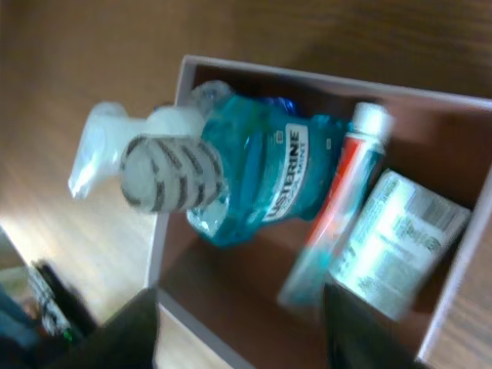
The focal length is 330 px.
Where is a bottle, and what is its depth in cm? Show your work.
Position in the image: (267, 152)
Opposite edges: (212, 242), (246, 98)
Apparent span = √((246 - 212)² + (242 - 98)²) = 148 px
Real span ≈ 7.9 cm
Depth = focal length · real span / apparent span = 330 · 7.9 / 148 = 17.6 cm
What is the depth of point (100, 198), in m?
0.497
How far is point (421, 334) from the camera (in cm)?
22.7
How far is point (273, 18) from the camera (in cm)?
29.1
